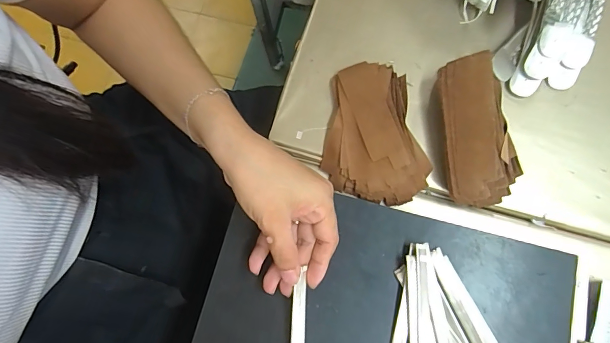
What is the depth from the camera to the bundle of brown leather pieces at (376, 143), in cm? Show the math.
Edges: (376, 63), (376, 202)
True size across the line of sight: about 13.3 cm
Size in the image = 202 - 63 = 139 px
Focal length: about 380 px
Depth = focal length * true size / size in the image = 380 * 13.3 / 139 = 36.4 cm
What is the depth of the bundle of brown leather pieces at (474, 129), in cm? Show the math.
Edges: (456, 59), (493, 205)
True size across the line of sight: about 13.8 cm
Size in the image = sqrt((493 - 456)^2 + (205 - 59)^2) = 151 px
Depth = focal length * true size / size in the image = 380 * 13.8 / 151 = 34.7 cm
